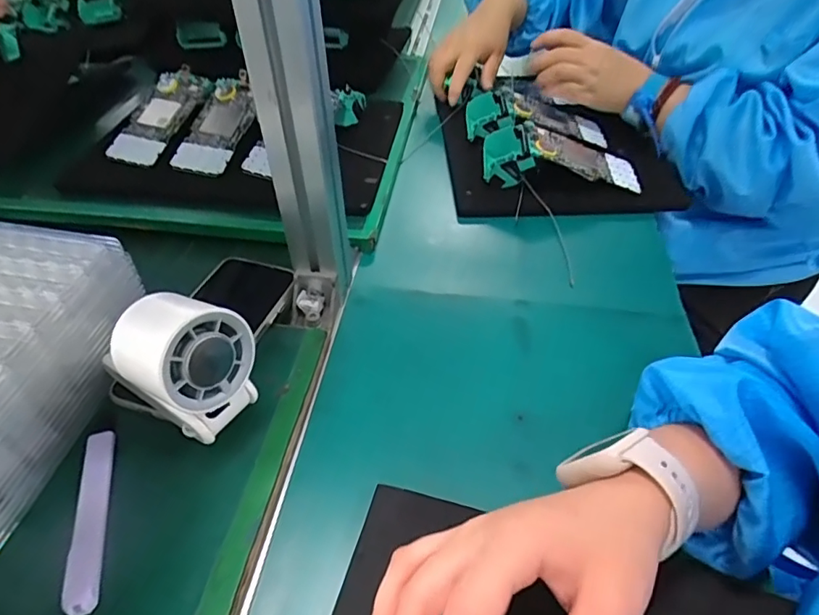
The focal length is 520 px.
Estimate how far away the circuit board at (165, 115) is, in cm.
59.5
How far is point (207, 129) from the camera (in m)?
0.579
